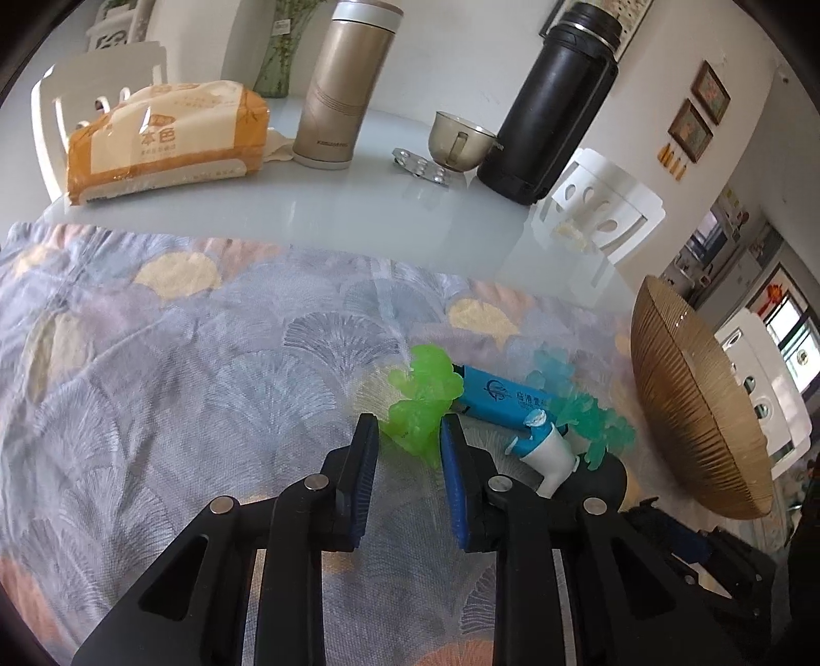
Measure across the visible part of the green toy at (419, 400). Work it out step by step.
True span ≈ 4.7 cm
Endpoints: (404, 450), (437, 346)
Span in pixels = √((437 - 404)² + (450 - 346)²) = 109 px
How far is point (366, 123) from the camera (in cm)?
51.4
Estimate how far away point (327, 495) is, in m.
0.074
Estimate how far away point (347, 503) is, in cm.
7.3
